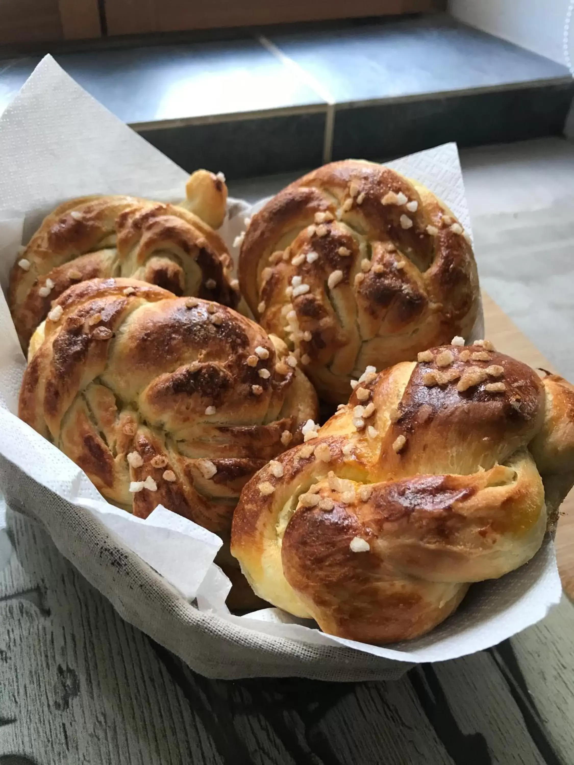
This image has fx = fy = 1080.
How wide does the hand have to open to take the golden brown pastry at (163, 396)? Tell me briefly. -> 95 millimetres, roughly.
